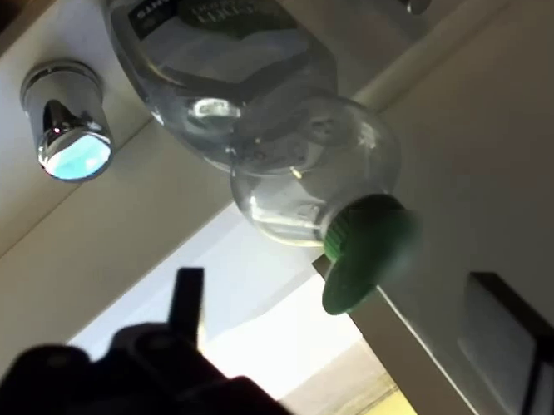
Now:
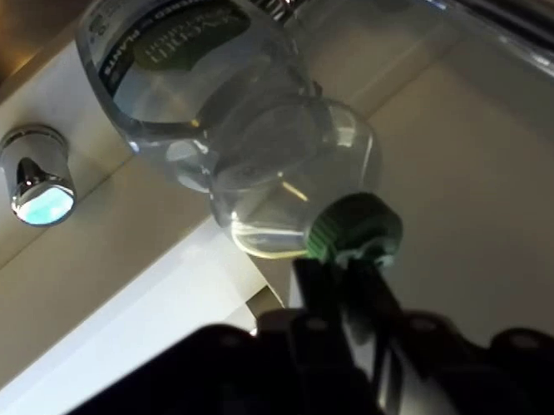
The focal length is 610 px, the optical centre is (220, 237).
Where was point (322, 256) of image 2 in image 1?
moved
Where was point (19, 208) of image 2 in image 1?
[47, 161]
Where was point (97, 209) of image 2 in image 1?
[139, 159]
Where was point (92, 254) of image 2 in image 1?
[135, 212]
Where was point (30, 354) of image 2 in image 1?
[68, 328]
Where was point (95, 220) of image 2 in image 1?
[136, 172]
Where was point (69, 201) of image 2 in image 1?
[105, 151]
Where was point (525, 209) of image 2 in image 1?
out of view
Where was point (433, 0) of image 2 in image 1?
out of view
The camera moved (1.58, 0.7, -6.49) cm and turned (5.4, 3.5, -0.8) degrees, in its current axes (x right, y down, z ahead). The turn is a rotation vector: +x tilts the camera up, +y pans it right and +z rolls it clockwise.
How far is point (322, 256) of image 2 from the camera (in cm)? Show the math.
Match in image 1: it moved, so can't triangulate
Depth ≈ 18.5 cm
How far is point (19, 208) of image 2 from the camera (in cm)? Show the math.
Match in image 1: (47, 161)
Lens distortion: small
Corrected for the turn = (47, 161) rotated by (-5.4, -3.5, 0.8) degrees = (8, 215)
Parallax in x = 8 − 19 = -11 px
Pixels from centre = 8 − 220 = -212 px
Depth = (focal length × move right − pixels from centre × move ahead) ÷ parallax = (610 × 1.58 − (-212) × (-6.49)) ÷ (-11) = (963.8 − 1375.88) ÷ (-11) = -412.08 ÷ (-11) = 37.5 cm
